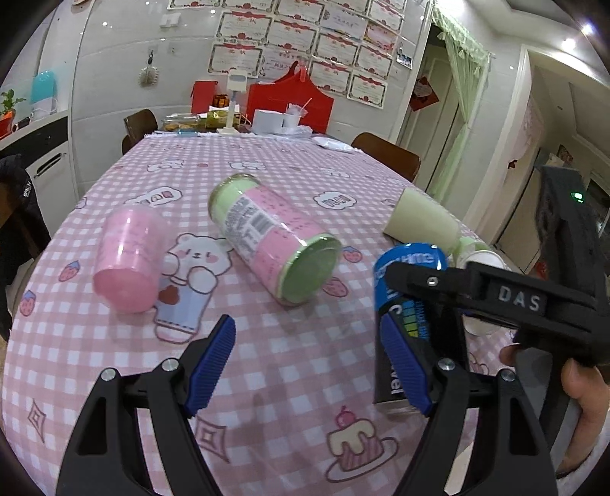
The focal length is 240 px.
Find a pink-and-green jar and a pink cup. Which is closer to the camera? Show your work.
Pink-and-green jar: at (275, 237), depth ≈ 16.8 cm
Pink cup: at (127, 263), depth ≈ 12.2 cm
Compare the depths: 12.2 < 16.8
Answer: pink cup
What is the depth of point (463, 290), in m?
0.084
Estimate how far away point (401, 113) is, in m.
1.350
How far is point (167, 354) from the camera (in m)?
0.131
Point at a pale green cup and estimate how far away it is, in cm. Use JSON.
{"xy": [419, 221], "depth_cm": 28.6}
